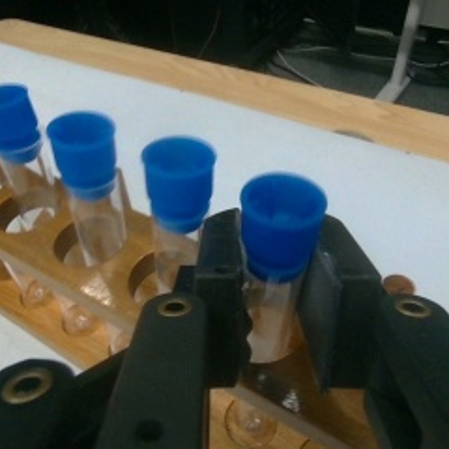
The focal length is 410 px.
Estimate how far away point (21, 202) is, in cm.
13.3
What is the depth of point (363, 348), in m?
0.076
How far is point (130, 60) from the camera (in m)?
0.467
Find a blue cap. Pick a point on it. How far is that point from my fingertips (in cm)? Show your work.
Where the fingertips would meet: pixel (261, 247), depth ≈ 11.2 cm
Blue cap: pixel (283, 201), depth ≈ 7.4 cm
Forward = object depth − fingertip depth = 7.4 − 11.2 = -3.8 cm
Right of the fingertips ≈ 0.1 cm
Down from the fingertips ≈ -1.1 cm
Total distance = √(forward² + right² + down²) = √((-3.8)² + 0.1² + (-1.1)²) = 4.0 cm
